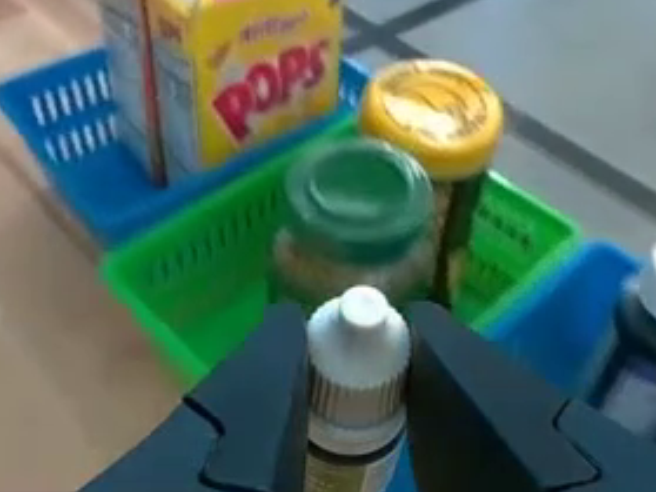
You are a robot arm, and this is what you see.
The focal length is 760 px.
Give me the range from the camera to the yellow box at x=233, y=31.
Approx. 29.0 centimetres
What's the camera's distance to the white cap at x=353, y=431?
Approx. 10.0 centimetres
Taking depth into account, what's the distance between the yellow box at x=233, y=31 and the blue bin at x=78, y=149?
Approx. 13.7 centimetres
please estimate depth for the small white-capped bottle at x=353, y=380
Approx. 9.6 centimetres
Distance of the blue bin at x=78, y=149 from the lens?
Approx. 38.6 centimetres
How far is the green bin at x=513, y=231 from where the picture was taken?
Approx. 32.2 centimetres
